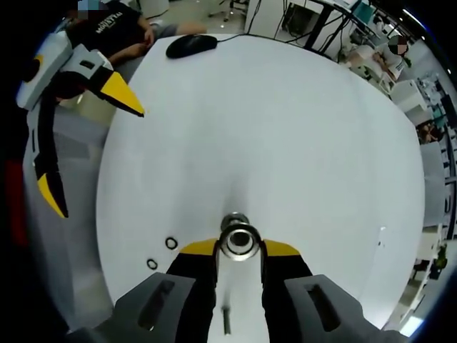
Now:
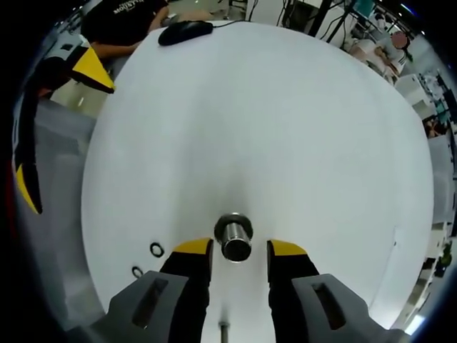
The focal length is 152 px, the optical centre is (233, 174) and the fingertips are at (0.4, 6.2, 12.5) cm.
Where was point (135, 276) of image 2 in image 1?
[149, 267]
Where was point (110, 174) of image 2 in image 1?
[125, 178]
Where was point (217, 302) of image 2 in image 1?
[220, 290]
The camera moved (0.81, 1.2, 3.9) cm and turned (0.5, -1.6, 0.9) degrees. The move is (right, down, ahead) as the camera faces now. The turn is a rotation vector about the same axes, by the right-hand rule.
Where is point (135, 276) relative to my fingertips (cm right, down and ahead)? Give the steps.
Match in image 1: (149, 267)
Lens distortion: too large to triangulate
Depth: about 13.5 cm
Right of the camera: about -13.1 cm
Down from the camera: about 13.4 cm
From the fingertips = (right, down, depth) - fingertips = (-13.1, 13.4, 13.5) - (0.4, 6.2, 12.5) = (-13.5, 7.2, 1.0) cm
Is that point where the fingertips would close? no
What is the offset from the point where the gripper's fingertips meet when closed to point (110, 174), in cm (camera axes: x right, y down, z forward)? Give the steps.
Match in image 1: (125, 178)
Lens distortion: too large to triangulate
Depth: about 15.4 cm
Right of the camera: about -16.5 cm
Down from the camera: about -0.1 cm
From the fingertips = (right, down, depth) - fingertips = (-16.5, -0.1, 15.4) - (0.4, 6.2, 12.5) = (-16.9, -6.3, 2.9) cm
Is that point where the fingertips would close? no
